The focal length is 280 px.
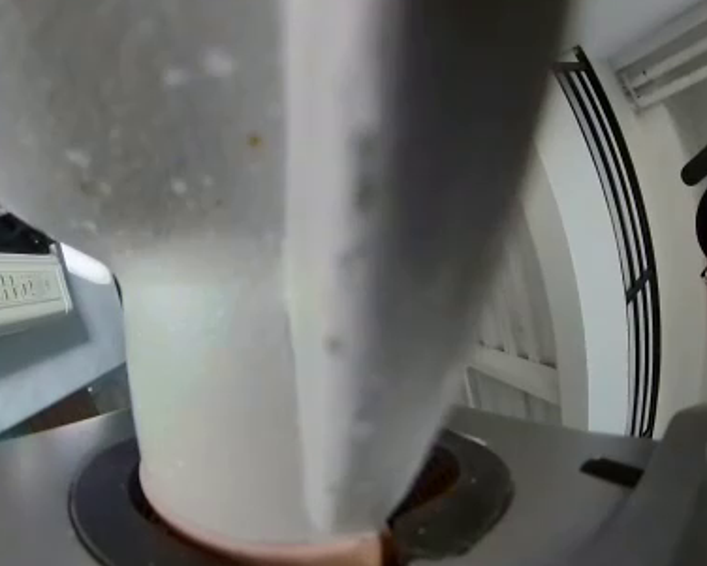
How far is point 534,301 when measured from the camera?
1.811m

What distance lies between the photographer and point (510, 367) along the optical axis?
2209 mm

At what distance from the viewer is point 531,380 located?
2.031 meters

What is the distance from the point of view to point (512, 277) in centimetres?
192.2

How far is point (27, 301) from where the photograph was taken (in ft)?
0.657

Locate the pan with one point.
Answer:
[252, 117]

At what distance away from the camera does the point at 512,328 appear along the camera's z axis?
209.4 centimetres
